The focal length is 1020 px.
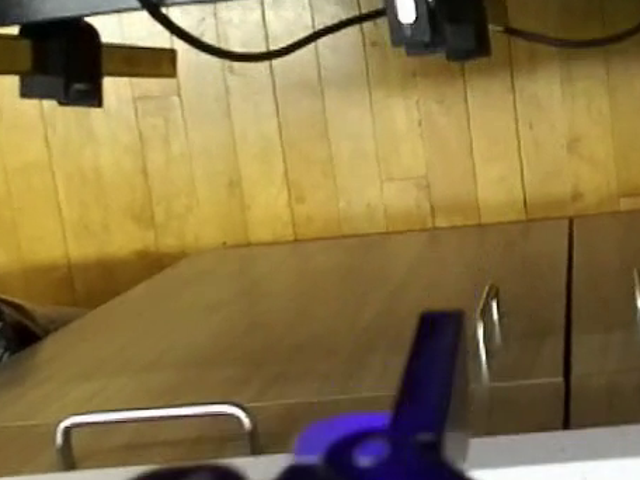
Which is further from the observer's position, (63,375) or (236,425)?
(63,375)

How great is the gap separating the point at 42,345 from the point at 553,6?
67.2cm

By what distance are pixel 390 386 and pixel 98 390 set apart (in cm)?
20.9

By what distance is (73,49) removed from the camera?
1.719 feet

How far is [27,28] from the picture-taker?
511 mm

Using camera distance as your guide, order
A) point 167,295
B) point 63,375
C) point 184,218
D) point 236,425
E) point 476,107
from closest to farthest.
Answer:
1. point 236,425
2. point 63,375
3. point 167,295
4. point 476,107
5. point 184,218

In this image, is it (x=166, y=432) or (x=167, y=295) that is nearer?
(x=166, y=432)

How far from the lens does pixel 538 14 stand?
1190 millimetres

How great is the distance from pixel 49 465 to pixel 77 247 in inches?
32.83

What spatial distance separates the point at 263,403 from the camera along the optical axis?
0.64m

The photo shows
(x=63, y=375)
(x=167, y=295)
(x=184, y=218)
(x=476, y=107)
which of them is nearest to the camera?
(x=63, y=375)

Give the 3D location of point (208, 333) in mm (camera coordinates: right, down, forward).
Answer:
(-85, 74, 860)

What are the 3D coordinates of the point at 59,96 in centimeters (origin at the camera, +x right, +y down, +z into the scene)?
(-12.2, -7.0, 53.6)

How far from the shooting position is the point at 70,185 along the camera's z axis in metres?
1.38

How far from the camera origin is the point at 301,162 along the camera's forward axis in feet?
4.27

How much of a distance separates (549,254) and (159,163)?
0.56 metres

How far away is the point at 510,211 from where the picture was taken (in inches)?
48.93

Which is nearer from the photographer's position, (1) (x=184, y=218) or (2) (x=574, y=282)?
(2) (x=574, y=282)

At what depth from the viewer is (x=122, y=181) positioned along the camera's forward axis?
1365 millimetres

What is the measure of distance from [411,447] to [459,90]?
45.29 inches

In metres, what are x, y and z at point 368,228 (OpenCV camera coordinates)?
(0.062, -0.015, 1.294)

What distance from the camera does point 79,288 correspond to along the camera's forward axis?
4.613 ft

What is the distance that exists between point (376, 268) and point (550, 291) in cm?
23.7
